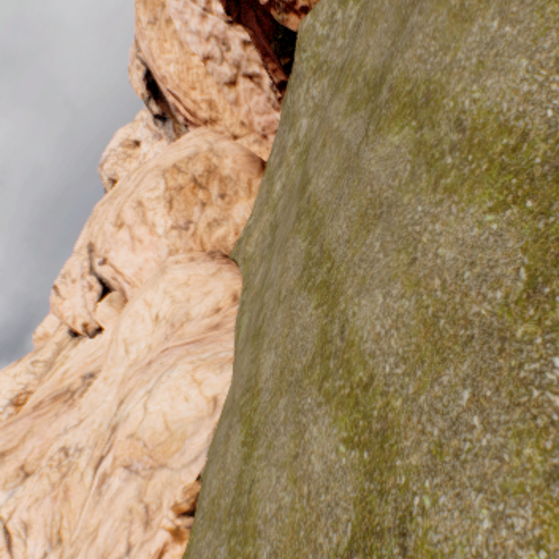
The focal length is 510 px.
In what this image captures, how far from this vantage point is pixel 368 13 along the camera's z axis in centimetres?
1270

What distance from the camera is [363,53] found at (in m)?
12.3

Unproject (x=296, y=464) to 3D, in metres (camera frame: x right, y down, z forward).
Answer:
(0.26, 2.43, 6.84)

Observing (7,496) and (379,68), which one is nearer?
(379,68)

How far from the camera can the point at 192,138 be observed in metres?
39.3

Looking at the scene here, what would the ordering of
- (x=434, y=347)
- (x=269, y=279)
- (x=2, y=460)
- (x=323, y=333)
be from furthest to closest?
(x=2, y=460) → (x=269, y=279) → (x=323, y=333) → (x=434, y=347)

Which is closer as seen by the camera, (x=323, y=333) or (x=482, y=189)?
(x=482, y=189)

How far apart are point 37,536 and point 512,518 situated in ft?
60.0

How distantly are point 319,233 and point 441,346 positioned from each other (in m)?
5.74

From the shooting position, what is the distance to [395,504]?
4618 millimetres

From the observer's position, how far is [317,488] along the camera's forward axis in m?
6.16

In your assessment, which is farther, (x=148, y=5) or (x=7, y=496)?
(x=148, y=5)

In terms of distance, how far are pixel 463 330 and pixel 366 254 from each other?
108 inches

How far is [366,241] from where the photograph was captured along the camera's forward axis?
24.2 feet

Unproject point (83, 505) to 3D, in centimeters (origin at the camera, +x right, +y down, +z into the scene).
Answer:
(-590, 686, 1646)

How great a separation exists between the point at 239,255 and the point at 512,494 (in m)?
24.7

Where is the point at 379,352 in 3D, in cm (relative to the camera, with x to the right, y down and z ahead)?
(118, 83, 587)

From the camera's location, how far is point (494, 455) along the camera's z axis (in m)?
3.68

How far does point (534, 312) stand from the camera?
3.81m

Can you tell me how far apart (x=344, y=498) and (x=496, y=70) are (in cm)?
507

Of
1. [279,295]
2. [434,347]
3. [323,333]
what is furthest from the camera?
[279,295]

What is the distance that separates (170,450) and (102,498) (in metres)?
2.58

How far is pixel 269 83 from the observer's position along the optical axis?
59242 mm
